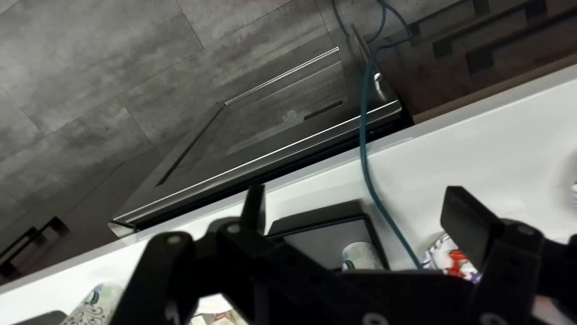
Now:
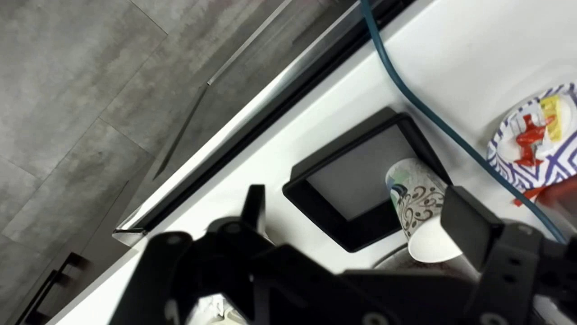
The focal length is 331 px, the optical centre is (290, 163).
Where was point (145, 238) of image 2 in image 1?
[134, 235]
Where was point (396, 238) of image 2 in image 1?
hidden
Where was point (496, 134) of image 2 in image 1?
[433, 247]
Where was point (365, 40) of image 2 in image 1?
[356, 146]
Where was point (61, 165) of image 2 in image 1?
[67, 127]
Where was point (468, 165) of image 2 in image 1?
[406, 261]
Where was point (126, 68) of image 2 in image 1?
[157, 64]
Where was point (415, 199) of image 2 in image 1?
hidden
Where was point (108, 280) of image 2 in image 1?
[90, 260]
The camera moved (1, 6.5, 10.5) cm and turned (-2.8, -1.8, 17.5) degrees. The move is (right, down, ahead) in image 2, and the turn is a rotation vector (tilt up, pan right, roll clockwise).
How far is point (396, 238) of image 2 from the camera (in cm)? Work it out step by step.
Match in image 1: hidden, so can't triangulate
Depth ≈ 53.9 cm
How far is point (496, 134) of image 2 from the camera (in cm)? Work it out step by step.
Match in image 1: (433, 247)
Lens distortion: small
Without the rotation = (433, 247) rotated by (2.8, 1.8, -17.5) degrees = (461, 183)
Disparity in y = 183 − 134 = 49 px
Pixels from centre = 183 − 163 = 20 px
Depth = (focal length × move down − pixels from centre × move ahead) / disparity = (331 × 6.5 − 20 × 10.5) / 49 = (2151.5 − 210) / 49 = 1941.5 / 49 = 39.6 cm
